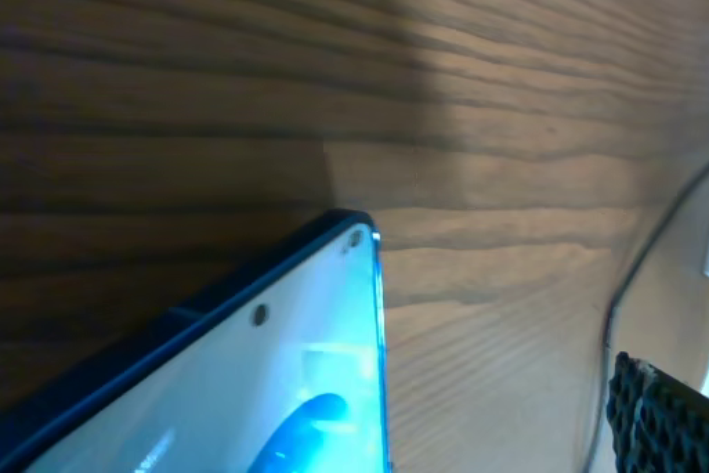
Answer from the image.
[request] Which way is the phone @ x=241, y=389, left or right of the gripper jaws?
[reply] Left.
